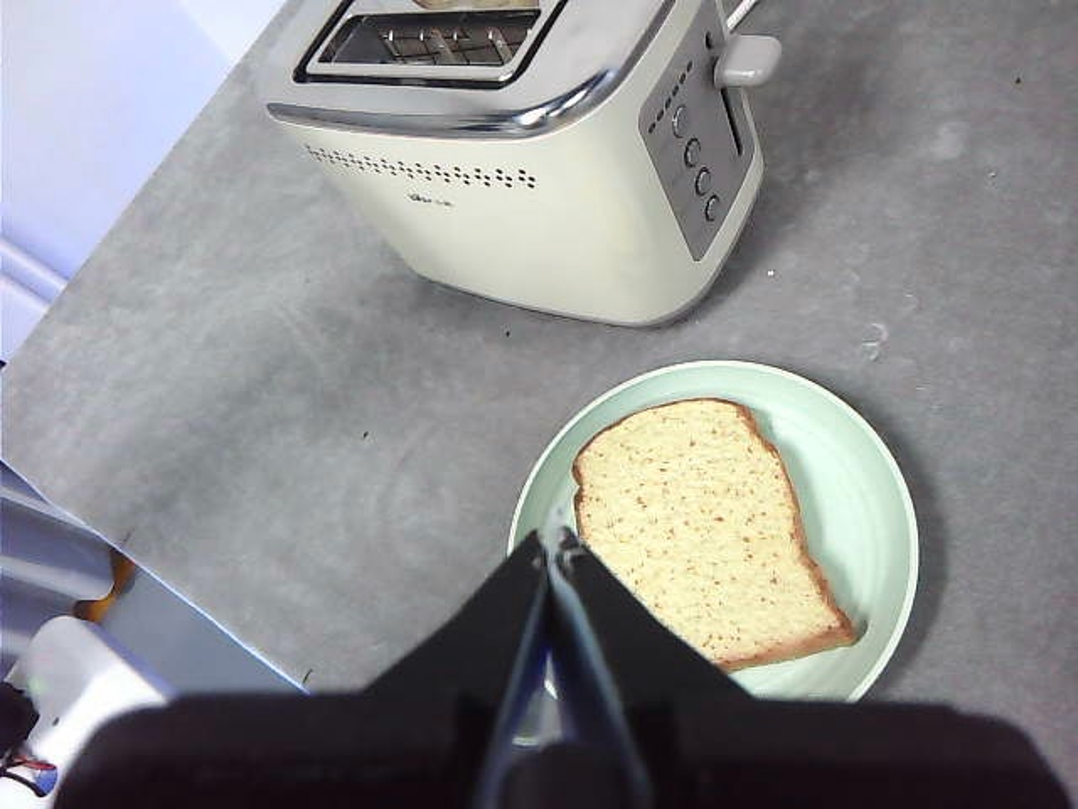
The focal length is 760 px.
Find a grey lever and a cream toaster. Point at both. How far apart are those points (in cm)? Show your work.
Grey lever: pixel (745, 63), depth ≈ 37.1 cm
Cream toaster: pixel (539, 187), depth ≈ 36.4 cm
Offset in the image plane ≈ 11.7 cm
Depth offset = 37.1 - 36.4 = 0.7 cm
Straight-line distance = sqrt(offset in the image plane^2 + depth offset^2) = sqrt(11.7^2 + 0.7^2) = 11.7 cm
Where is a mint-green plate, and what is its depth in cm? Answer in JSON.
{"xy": [868, 489], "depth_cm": 36.8}
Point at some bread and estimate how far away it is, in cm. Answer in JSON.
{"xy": [706, 525], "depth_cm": 38.0}
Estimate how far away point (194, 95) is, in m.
1.466
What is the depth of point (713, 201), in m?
0.419
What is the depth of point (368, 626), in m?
0.454
